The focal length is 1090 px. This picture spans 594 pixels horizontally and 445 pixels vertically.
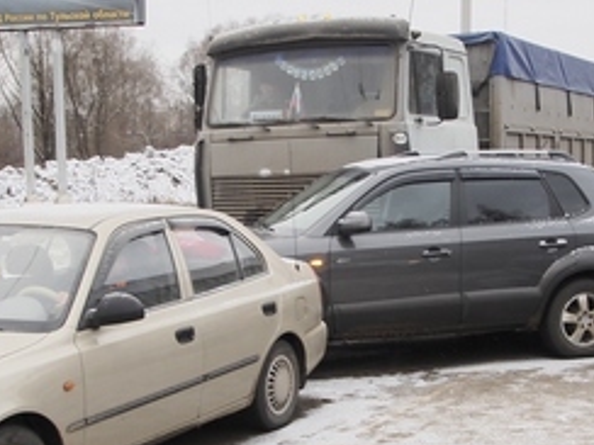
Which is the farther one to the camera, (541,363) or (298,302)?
(541,363)

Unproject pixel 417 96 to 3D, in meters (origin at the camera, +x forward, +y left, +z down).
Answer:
(11.87, -1.30, -1.35)

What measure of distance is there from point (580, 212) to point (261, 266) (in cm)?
376

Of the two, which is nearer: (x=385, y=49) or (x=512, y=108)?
(x=385, y=49)

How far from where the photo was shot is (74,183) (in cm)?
4022

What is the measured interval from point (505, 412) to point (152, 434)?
9.31 ft

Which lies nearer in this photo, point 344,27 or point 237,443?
point 237,443

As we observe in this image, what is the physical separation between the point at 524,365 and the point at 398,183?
1968mm

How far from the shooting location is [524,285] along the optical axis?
9489 millimetres

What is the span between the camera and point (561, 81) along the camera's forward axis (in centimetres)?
1587

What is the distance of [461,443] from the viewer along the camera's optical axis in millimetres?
6794

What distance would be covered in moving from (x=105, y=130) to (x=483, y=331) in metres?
48.7

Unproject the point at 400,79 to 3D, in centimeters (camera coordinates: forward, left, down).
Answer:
(1166, -110, -150)

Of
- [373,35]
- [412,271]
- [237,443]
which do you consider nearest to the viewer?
[237,443]

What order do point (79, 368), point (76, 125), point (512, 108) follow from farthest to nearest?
point (76, 125) > point (512, 108) > point (79, 368)

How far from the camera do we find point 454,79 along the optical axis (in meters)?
12.2

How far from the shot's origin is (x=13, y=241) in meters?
6.23

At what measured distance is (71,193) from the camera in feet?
123

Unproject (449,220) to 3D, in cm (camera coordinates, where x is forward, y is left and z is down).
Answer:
(944, -132, -2)

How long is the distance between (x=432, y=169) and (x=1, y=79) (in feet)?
144

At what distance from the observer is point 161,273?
6414 millimetres

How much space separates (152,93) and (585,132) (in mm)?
44194

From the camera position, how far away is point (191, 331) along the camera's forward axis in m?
6.33
